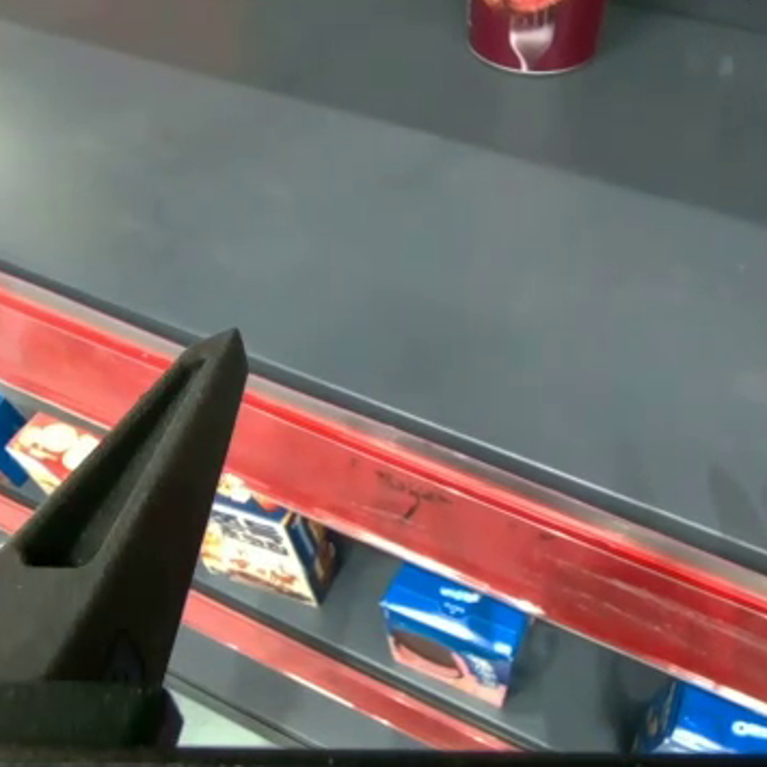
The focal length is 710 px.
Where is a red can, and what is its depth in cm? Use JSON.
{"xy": [532, 24], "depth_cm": 33.7}
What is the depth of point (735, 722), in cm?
39.6
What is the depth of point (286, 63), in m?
0.343
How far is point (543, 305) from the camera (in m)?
0.271
